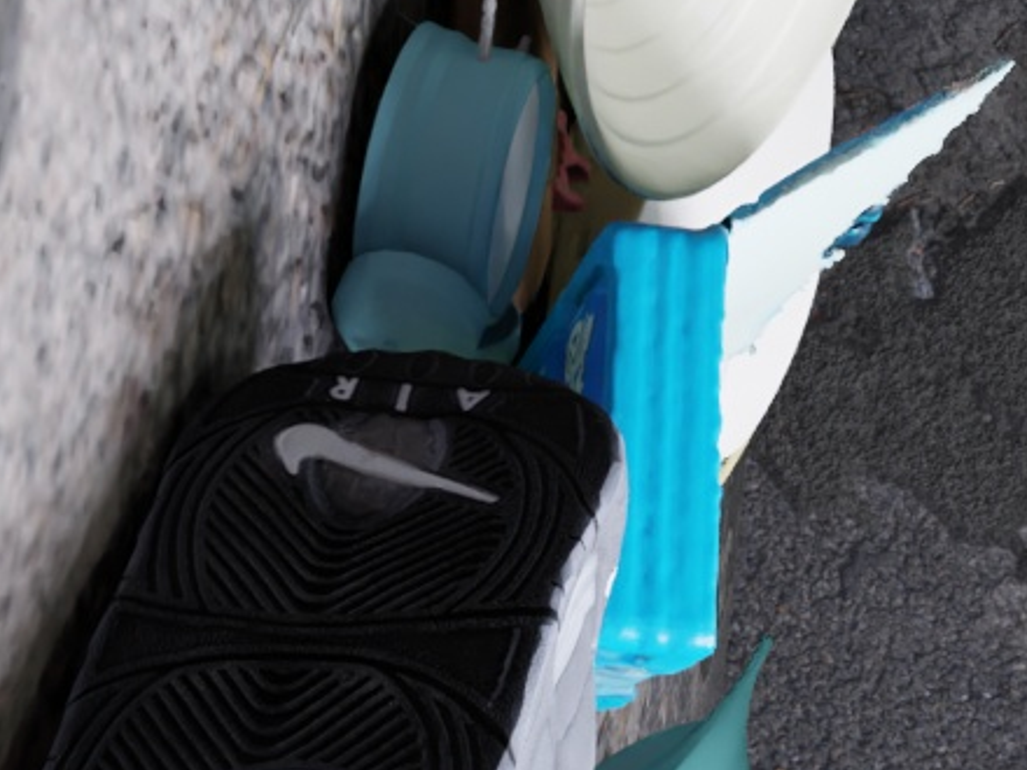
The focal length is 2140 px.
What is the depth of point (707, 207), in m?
0.75
